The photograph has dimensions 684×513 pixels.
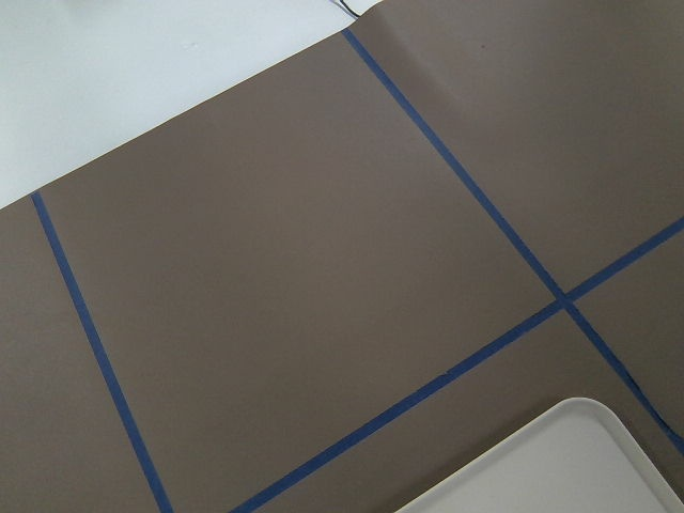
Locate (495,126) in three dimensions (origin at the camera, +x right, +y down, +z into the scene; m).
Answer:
(0.165, -0.143, 0.536)

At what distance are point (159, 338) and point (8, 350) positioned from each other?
152 mm

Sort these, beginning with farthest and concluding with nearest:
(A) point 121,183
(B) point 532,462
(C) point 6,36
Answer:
(C) point 6,36 → (A) point 121,183 → (B) point 532,462

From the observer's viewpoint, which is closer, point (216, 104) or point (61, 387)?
point (61, 387)

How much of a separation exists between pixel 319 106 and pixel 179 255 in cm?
22.6

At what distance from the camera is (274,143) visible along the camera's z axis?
546mm

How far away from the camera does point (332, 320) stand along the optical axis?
1.554 feet

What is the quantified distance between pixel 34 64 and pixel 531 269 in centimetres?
76.1

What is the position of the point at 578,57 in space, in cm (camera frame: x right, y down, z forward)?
(26.7, -22.9, 56.1)

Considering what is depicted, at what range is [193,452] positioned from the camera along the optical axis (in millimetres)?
440

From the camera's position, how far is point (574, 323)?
458mm

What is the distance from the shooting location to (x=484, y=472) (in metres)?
0.417

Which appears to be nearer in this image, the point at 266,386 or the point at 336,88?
the point at 266,386

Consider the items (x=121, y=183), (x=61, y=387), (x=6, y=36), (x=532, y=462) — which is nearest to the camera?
(x=532, y=462)

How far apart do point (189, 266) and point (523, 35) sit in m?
0.457

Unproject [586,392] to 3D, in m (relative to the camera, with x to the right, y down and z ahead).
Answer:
(0.214, 0.117, 0.436)

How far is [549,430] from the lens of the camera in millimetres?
426

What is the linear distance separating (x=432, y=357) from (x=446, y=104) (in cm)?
28.0

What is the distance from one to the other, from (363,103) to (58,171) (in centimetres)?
42.5

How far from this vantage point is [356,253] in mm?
496

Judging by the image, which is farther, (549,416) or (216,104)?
(216,104)

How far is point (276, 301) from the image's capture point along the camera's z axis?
19.05 inches

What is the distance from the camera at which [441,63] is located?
56.9 cm
